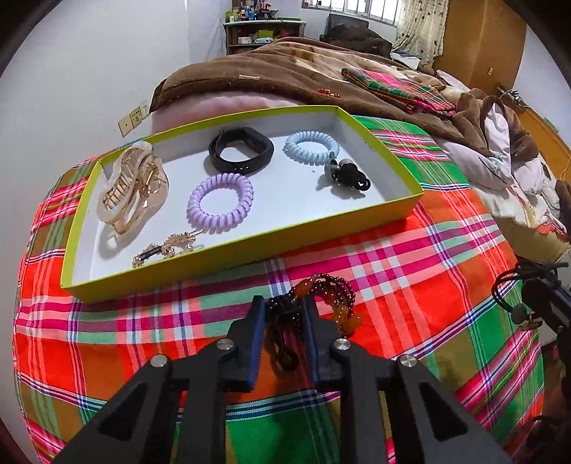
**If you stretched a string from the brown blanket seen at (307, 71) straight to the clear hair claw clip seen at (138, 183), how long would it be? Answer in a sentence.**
Taking depth into account, the brown blanket seen at (307, 71) and the clear hair claw clip seen at (138, 183) are 0.537m apart.

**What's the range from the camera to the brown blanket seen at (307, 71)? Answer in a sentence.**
From where the picture was taken, the brown blanket seen at (307, 71) is about 0.438m away.

